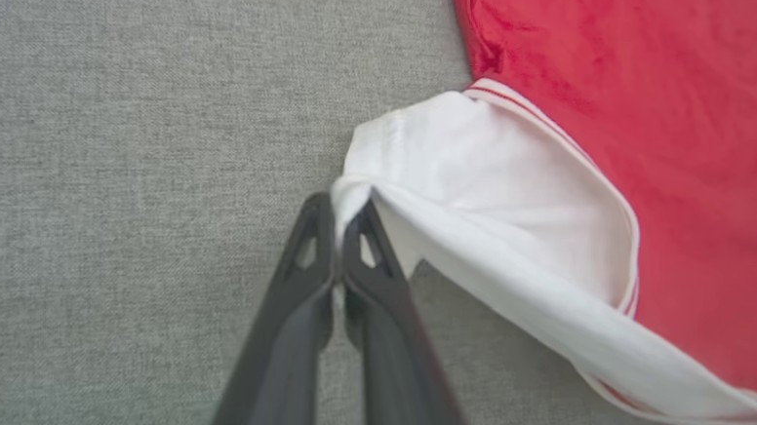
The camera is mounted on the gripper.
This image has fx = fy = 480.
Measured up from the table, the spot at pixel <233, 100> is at 0 cm.
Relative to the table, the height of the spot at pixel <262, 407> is 9 cm.
